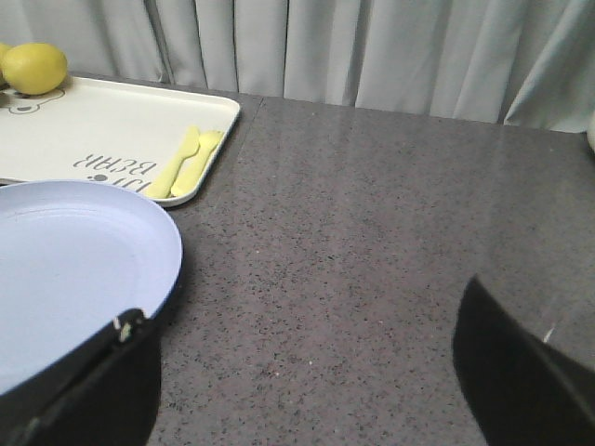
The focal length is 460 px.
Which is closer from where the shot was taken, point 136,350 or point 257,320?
point 136,350

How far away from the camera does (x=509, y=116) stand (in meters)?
0.694

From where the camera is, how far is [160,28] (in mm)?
676

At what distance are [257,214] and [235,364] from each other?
0.585ft

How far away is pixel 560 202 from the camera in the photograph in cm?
53.4

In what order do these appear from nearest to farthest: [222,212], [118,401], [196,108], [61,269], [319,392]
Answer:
[118,401] < [319,392] < [61,269] < [222,212] < [196,108]

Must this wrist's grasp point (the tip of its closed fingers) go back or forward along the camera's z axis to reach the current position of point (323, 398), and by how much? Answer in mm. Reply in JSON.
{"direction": "forward", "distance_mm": 192}

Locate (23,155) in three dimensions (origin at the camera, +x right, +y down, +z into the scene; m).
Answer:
(-0.300, -0.063, 0.511)

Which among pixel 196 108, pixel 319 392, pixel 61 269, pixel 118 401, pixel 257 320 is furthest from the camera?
pixel 196 108

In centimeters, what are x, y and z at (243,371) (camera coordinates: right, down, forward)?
(-3.6, 11.0, 31.9)

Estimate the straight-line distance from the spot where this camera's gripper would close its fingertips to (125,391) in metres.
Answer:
0.043

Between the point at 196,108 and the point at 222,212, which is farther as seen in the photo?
the point at 196,108

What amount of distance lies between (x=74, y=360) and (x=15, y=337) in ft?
0.951

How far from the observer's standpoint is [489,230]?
47.7 centimetres

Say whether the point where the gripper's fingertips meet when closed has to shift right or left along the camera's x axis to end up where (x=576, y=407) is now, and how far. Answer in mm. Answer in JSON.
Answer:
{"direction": "right", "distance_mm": 39}

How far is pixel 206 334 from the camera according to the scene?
1.124ft

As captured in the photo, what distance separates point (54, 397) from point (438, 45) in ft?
2.206

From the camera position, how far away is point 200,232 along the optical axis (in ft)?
1.430

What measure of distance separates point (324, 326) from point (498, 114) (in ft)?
1.638

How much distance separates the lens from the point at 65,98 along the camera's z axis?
635 millimetres

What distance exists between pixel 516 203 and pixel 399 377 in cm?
29.3

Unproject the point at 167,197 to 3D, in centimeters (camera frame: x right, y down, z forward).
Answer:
(-12.8, -1.5, 46.5)

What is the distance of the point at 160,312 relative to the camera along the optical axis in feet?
1.168

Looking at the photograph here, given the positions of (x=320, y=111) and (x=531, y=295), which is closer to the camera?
(x=531, y=295)

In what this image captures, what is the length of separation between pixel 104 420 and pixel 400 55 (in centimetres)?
65.1

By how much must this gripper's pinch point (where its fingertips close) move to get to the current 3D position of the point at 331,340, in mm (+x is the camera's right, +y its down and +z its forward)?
(25, 65, 230)

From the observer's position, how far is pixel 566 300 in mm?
403
